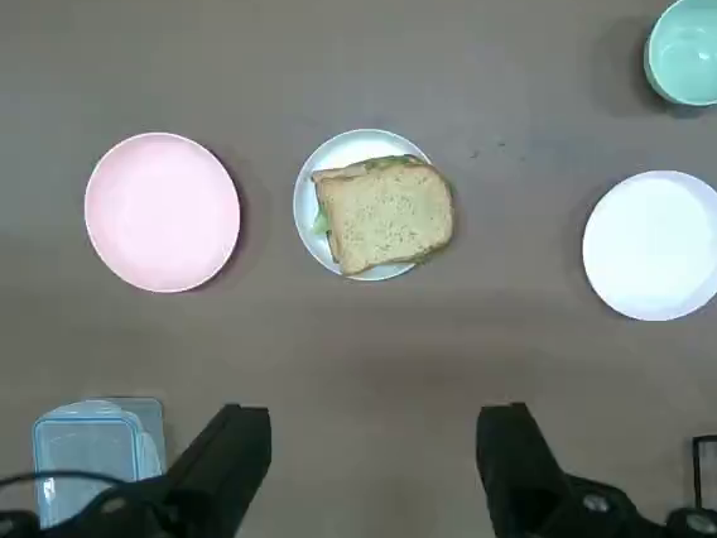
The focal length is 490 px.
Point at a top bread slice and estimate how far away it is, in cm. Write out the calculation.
Pixel: (388, 210)
Opposite edges: (330, 224), (451, 197)
Apparent span = sqrt((451 - 330)^2 + (224 - 197)^2) = 124 px
Actual span ≈ 14.1 cm
Distance = focal length * actual span / apparent span = 490 * 14.1 / 124 = 55.7 cm
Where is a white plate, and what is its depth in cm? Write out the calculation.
Pixel: (660, 233)
Opposite edges: (604, 300), (714, 190)
Apparent span = sqrt((714 - 604)^2 + (300 - 190)^2) = 156 px
Actual span ≈ 18.6 cm
Distance = focal length * actual span / apparent span = 490 * 18.6 / 156 = 58.4 cm
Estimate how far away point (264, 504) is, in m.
0.673
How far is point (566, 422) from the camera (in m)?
0.641
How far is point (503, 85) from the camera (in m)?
0.594
